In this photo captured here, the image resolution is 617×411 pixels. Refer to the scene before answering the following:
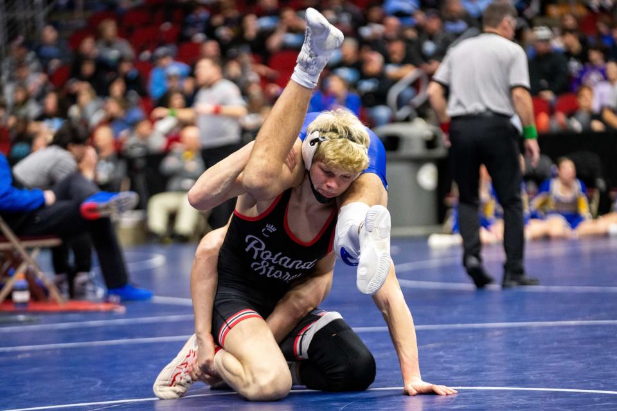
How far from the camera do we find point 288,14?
15.1 metres

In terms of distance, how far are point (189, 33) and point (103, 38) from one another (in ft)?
5.01

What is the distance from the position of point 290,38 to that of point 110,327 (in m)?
9.72

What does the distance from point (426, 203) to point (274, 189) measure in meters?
8.81

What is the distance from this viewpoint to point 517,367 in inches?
154

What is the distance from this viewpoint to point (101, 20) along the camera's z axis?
744 inches

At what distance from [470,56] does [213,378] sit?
3.77 metres

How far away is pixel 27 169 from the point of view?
280 inches

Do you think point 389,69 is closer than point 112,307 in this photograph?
No

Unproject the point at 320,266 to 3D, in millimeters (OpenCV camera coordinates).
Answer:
(49, 251, 4031)

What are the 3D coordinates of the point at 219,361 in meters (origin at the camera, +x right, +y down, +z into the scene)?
(-0.34, 0.59, 3.67)

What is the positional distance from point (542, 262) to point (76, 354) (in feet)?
15.4

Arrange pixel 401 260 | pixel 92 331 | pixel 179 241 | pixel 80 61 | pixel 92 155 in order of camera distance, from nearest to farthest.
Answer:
pixel 92 331
pixel 92 155
pixel 401 260
pixel 179 241
pixel 80 61

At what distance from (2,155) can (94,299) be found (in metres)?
1.42

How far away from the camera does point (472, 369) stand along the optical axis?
393cm

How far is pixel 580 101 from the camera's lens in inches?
479

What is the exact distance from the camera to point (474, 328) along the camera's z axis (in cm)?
505

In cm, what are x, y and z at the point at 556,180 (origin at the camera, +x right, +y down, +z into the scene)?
(288, -29, 1132)

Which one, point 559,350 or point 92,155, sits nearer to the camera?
point 559,350

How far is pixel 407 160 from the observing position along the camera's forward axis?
11.9m

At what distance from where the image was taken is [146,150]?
14.0 m

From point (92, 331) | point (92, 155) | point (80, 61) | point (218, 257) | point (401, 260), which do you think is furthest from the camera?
point (80, 61)

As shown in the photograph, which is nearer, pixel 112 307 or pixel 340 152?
pixel 340 152
